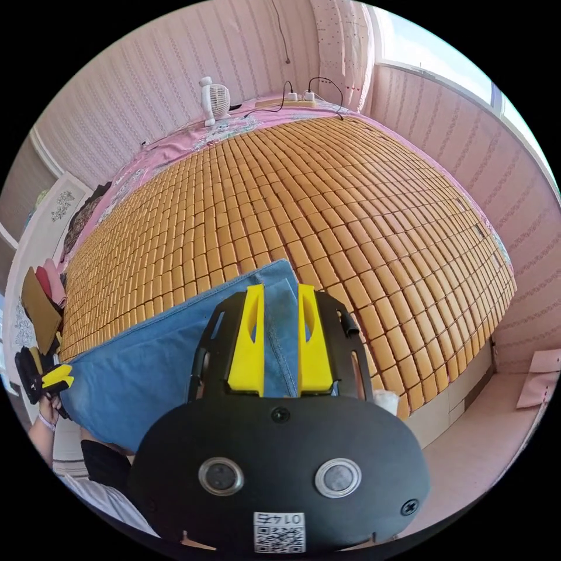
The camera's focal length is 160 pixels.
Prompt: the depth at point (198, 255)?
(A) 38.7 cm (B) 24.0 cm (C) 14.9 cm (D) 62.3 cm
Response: B

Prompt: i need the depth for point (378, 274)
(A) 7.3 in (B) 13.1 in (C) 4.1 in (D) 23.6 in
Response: A

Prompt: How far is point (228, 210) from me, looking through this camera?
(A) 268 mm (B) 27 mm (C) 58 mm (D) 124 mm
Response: A

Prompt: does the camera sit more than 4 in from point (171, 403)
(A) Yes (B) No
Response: A

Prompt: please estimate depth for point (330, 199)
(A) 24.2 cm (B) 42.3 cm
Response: A

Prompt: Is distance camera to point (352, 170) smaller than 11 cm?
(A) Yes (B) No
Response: B

